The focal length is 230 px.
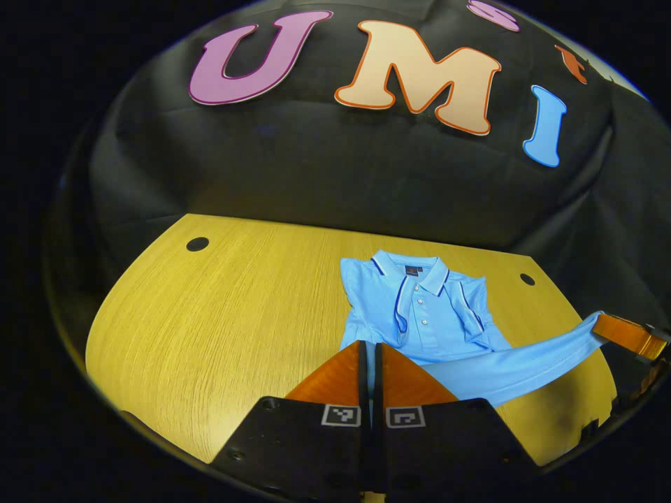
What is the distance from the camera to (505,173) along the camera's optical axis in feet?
1.23

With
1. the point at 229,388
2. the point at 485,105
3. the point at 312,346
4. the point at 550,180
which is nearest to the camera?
the point at 229,388

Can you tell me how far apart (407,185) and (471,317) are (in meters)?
0.32

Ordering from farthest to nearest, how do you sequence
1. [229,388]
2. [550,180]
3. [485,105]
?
[550,180], [485,105], [229,388]

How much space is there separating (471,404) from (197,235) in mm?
538

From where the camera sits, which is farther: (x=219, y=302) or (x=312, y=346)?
(x=219, y=302)

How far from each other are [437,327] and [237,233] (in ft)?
1.43

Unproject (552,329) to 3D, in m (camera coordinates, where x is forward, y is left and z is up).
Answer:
(0.269, -0.441, -0.190)

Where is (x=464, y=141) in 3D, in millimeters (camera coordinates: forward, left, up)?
(346, -249, 260)

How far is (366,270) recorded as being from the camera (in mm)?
390

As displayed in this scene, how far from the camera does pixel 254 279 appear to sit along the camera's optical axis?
1.152 ft

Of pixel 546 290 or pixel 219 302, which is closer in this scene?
pixel 219 302

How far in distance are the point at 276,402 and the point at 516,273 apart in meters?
0.61

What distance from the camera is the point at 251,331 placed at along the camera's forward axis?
0.27m

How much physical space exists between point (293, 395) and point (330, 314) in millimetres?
232

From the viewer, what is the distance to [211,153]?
0.38 m

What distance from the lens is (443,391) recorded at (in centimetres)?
7.4

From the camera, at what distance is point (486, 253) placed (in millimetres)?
503

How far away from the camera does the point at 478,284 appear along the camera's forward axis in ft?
1.22

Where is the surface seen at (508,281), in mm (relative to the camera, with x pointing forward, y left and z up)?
(406, -402, -80)

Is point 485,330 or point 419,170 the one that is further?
point 419,170

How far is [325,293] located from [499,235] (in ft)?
1.65

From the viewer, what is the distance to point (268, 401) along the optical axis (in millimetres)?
68
